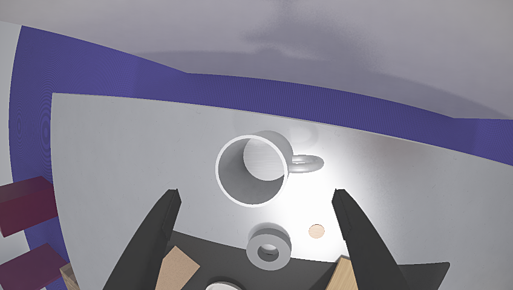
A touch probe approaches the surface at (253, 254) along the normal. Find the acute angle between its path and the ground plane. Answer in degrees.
90
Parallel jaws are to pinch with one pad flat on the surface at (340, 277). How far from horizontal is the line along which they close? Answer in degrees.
63
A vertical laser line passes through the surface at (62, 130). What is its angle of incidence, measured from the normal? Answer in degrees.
0
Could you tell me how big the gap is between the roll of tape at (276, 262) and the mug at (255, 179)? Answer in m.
0.072
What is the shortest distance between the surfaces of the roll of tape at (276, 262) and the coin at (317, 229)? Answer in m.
0.030
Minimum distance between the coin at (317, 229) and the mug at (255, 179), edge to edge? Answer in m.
0.083
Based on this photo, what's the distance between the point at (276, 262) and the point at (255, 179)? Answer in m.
0.131
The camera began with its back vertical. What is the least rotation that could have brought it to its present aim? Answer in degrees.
76
